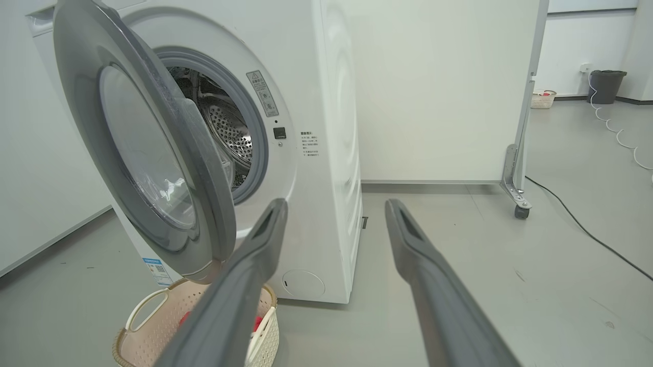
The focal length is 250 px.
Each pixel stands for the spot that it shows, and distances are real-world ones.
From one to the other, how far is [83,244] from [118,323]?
2.214 feet

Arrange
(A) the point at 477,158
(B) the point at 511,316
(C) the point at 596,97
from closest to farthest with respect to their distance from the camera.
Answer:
(B) the point at 511,316 → (A) the point at 477,158 → (C) the point at 596,97

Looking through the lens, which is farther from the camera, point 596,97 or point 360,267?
point 596,97

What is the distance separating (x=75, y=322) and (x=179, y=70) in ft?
2.63

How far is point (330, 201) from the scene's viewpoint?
491mm

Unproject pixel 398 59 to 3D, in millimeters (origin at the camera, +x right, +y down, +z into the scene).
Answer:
(254, -505, 865)

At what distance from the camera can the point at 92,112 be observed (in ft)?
1.42

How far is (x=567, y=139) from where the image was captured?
155.4 centimetres

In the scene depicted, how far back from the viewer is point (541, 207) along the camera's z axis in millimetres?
928

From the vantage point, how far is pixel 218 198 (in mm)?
297

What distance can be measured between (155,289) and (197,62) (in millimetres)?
715

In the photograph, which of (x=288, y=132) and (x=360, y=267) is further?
(x=360, y=267)

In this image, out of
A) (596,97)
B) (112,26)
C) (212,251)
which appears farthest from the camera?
(596,97)

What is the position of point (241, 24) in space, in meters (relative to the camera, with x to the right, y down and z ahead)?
(-0.124, -0.266, 0.364)

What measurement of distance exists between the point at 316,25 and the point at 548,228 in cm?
95.3

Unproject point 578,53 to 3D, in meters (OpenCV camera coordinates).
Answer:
(2.734, -1.626, 2.519)

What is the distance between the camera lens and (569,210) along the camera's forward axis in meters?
0.88

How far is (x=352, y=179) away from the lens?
0.73m

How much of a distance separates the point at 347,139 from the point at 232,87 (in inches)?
11.73

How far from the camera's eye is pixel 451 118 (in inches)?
36.16

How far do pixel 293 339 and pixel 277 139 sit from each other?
1.504ft

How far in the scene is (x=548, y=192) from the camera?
39.76 inches

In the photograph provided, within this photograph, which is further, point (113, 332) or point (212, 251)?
point (113, 332)
